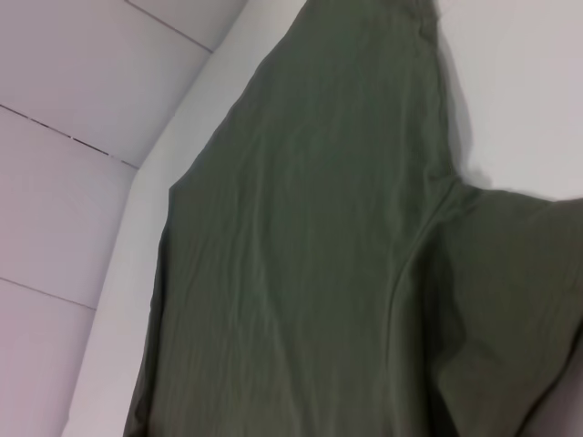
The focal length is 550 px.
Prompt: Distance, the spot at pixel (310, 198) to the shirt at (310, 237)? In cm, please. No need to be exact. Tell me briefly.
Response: 4cm or so.

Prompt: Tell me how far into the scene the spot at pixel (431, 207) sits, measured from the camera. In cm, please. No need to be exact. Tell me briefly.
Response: 31cm, roughly.

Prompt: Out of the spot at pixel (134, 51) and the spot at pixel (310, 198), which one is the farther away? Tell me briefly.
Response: Probably the spot at pixel (134, 51).

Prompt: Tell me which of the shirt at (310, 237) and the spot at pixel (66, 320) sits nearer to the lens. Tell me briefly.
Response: The closer one is the shirt at (310, 237).

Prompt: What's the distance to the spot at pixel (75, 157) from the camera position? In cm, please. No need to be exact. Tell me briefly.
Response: The depth is 123cm.

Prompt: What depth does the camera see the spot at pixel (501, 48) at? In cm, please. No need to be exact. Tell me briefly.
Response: I'd estimate 32cm.

